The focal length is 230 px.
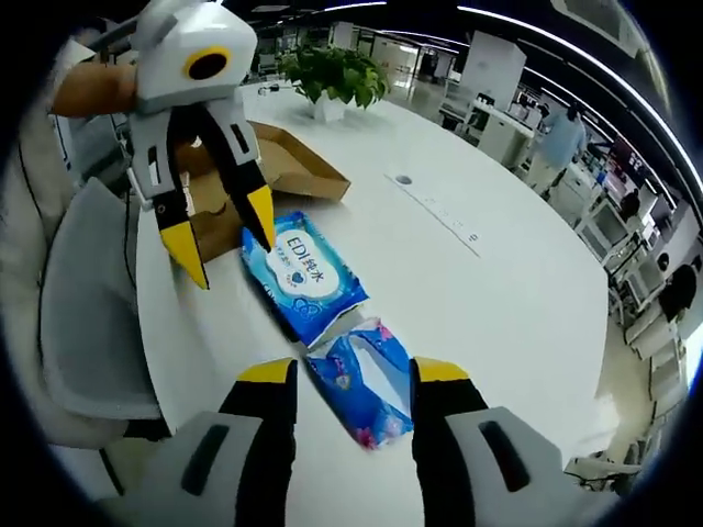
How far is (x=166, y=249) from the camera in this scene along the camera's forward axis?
312 millimetres

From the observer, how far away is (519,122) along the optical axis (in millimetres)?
3165

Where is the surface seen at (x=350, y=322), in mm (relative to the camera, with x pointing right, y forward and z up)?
(-2, 292, -81)

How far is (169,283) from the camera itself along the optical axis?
277 millimetres

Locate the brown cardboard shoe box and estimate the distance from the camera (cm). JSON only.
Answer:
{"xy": [288, 163], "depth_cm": 44.4}

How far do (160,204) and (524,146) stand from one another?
11.822 ft

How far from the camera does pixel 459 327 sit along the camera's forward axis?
0.30 metres

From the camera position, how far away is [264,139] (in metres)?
0.50

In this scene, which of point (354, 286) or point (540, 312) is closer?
point (354, 286)

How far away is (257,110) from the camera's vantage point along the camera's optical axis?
31.12 inches

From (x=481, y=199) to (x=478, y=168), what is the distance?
0.22 m

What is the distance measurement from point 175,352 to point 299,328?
7.23 inches

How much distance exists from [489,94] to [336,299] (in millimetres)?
5728

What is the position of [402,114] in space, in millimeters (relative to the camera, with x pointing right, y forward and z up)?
(235, 923, 685)

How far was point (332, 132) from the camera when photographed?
66.1 cm

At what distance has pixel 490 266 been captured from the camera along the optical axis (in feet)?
1.27

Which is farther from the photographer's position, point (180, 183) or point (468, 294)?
point (468, 294)

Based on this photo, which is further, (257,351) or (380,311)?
(380,311)
